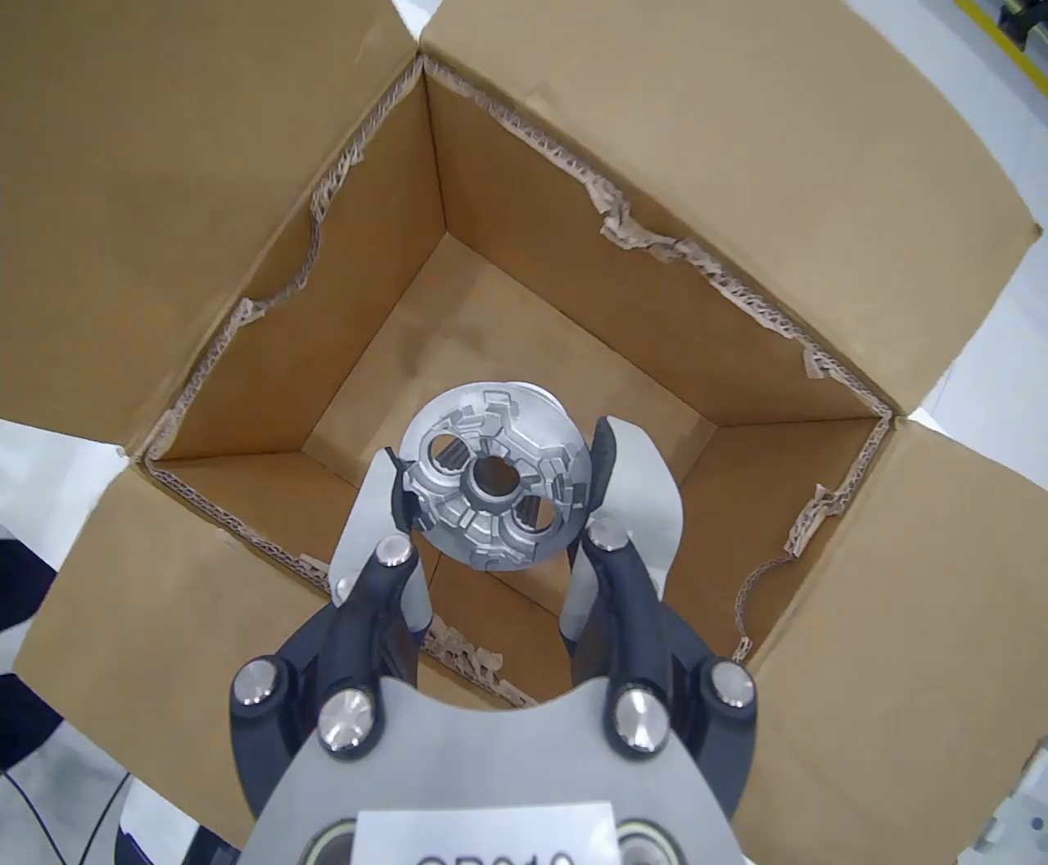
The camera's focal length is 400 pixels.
<question>The round grey metal hub at (x=489, y=451) width (cm)? A rough figure will do.</question>
<answer>5 cm</answer>
<question>What's the depth of the round grey metal hub at (x=489, y=451) in this frame (cm)? A rough figure will do.</question>
<answer>11 cm</answer>
